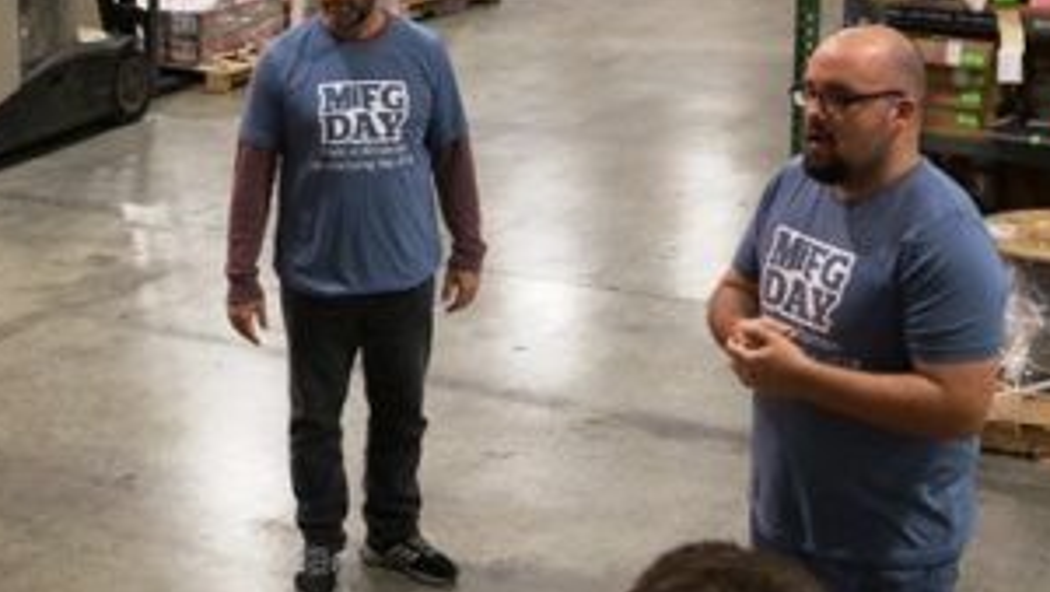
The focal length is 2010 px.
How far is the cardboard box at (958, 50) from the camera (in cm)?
707.4
